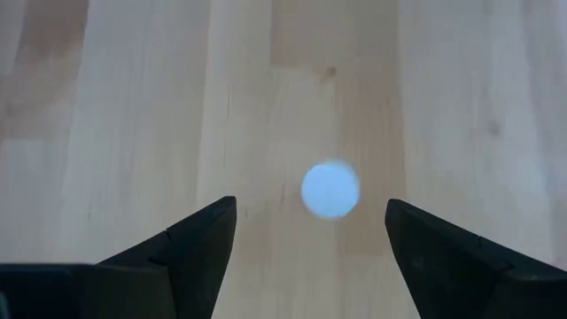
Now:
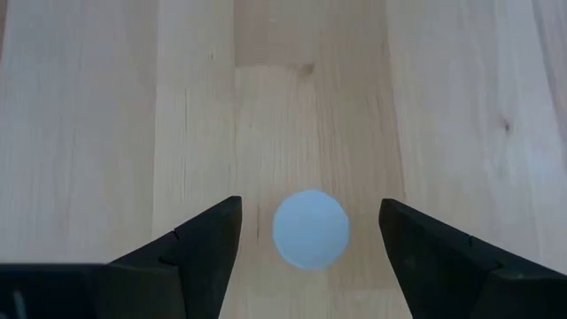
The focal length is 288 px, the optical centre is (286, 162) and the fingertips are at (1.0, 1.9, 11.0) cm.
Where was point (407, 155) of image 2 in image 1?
[409, 154]
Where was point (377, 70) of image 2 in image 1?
[388, 77]
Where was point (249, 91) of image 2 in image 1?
[281, 90]
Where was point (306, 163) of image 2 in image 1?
[325, 156]
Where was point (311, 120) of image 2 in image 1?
[331, 117]
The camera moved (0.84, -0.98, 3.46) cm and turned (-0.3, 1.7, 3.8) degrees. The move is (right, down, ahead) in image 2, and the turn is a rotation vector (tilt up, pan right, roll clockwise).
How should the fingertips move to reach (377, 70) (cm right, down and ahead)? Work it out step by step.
Match in image 1: (388, 77)
Lens distortion: small
Without the rotation = (388, 77) rotated by (0.3, -1.7, -3.8) degrees = (373, 70)
Shift in x = 373 - 377 = -4 px, too small to triangulate
Estimated depth ~ 17.2 cm
Right of the camera = (x - centre x) * depth / focal length = (377 - 286) * 17.2 / 288 = 5.4 cm
Down from the camera = (y - centre y) * depth / focal length = (70 - 162) * 17.2 / 288 = -5.5 cm
From the fingertips = (right, down, depth) - fingertips = (5.4, -5.5, 17.2) - (1.0, 1.9, 11.0) = (4.4, -7.4, 6.2) cm
Would closing now pinch that exact spot? no
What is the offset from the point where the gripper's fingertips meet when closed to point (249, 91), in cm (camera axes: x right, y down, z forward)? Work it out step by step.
Match in image 1: (281, 90)
Lens distortion: small
Without the rotation = (281, 90) rotated by (0.3, -1.7, -3.8) degrees = (268, 89)
Shift in x = 268 - 249 = 19 px
Pixels from centre = 268 - 286 = -18 px
Depth = (focal length * move right - pixels from centre * move ahead) / shift = (288 * 0.84 - (-18) * 3.46) / 19 = (241.92 - (-62.28)) / 19 = 304.2 / 19 = 16.0 cm
Right of the camera = (x - centre x) * depth / focal length = (249 - 286) * 16.0 / 288 = -2.1 cm
Down from the camera = (y - centre y) * depth / focal length = (91 - 162) * 16.0 / 288 = -3.9 cm
From the fingertips = (right, down, depth) - fingertips = (-2.1, -3.9, 16.0) - (1.0, 1.9, 11.0) = (-3.1, -5.8, 5.0) cm
Would closing now pinch that exact spot? no
